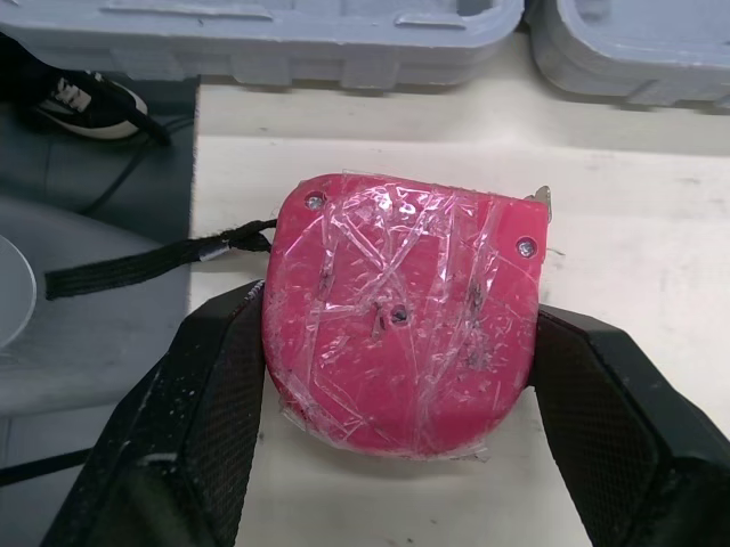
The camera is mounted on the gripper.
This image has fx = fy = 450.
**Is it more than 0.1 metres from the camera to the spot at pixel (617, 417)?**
No

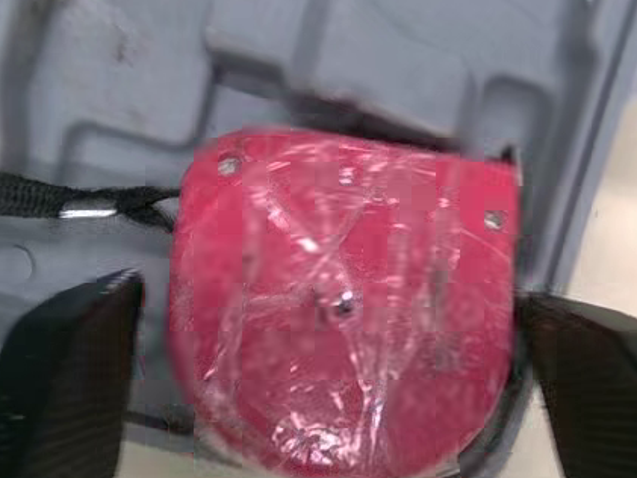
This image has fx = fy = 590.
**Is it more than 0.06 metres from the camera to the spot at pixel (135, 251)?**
Yes

